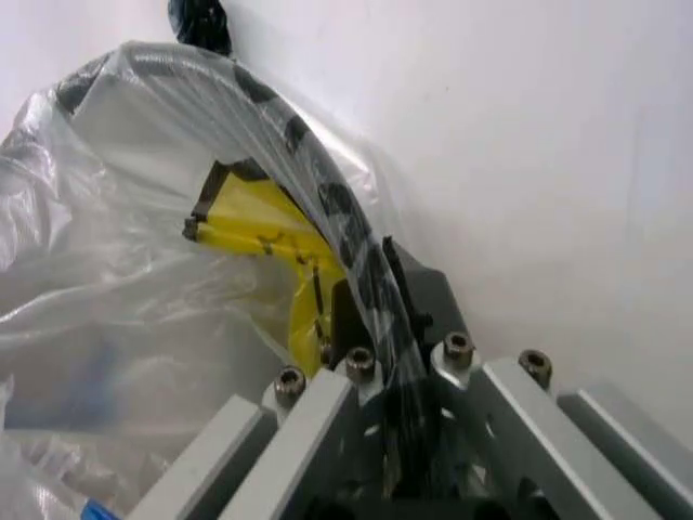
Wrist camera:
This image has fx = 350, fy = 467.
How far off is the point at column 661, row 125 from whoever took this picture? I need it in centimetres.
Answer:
I'd say 29.4 centimetres.
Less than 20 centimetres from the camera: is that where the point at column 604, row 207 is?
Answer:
No.
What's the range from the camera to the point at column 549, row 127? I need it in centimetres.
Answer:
32.1 centimetres from the camera.
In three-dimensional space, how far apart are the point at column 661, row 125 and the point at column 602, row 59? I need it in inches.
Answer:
2.6 inches or so.
